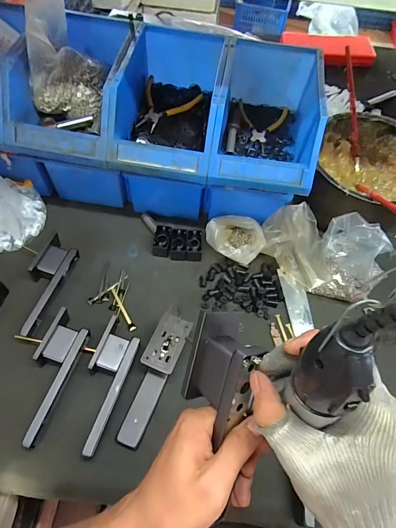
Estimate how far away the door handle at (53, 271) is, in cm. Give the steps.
Opposite edges: (74, 248), (20, 335)
Actual span ≈ 17.4 cm
Span in the image = √((74 − 20)² + (335 − 248)²) = 102 px
Focal length ≈ 340 px
Depth = focal length × actual span ÷ span in the image = 340 × 17.4 ÷ 102 = 58.0 cm
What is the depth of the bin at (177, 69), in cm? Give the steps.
Opposite edges: (177, 29), (152, 176)
Actual span ≈ 24.1 cm
Span in the image = √((177 − 152)² + (176 − 29)²) = 149 px
Depth = focal length × actual span ÷ span in the image = 340 × 24.1 ÷ 149 = 55.0 cm
